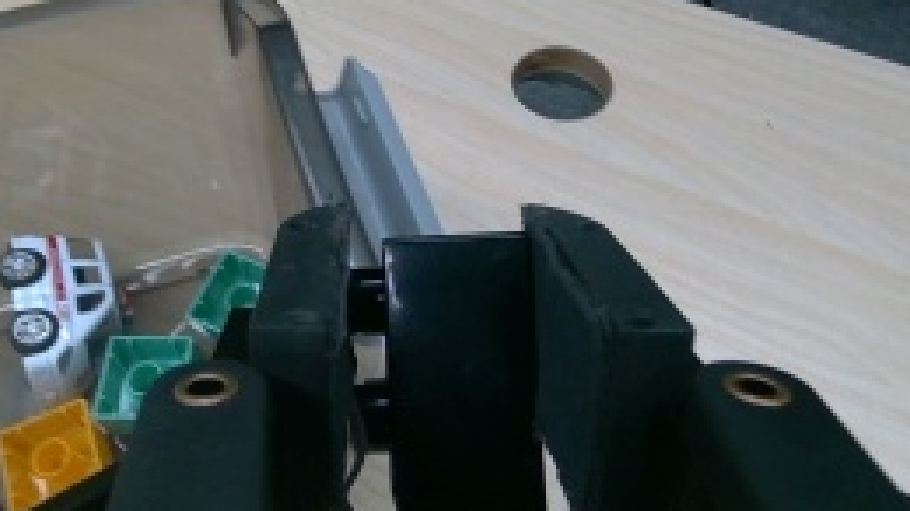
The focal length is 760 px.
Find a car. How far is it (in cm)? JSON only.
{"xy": [54, 274], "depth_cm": 28.2}
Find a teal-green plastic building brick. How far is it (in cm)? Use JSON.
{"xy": [141, 358], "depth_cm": 28.0}
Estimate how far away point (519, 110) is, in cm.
37.1
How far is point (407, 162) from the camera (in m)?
0.22
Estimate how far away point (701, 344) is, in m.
0.30
